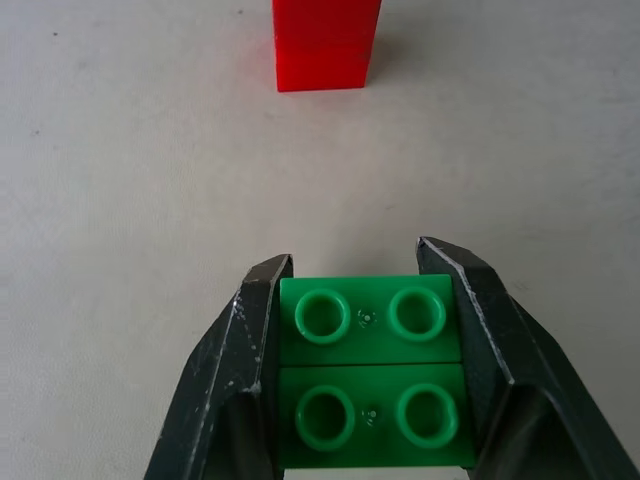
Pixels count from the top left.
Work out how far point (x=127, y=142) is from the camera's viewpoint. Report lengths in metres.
0.139
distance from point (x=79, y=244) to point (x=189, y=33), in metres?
0.095
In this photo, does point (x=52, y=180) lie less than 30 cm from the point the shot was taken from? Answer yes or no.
Yes.
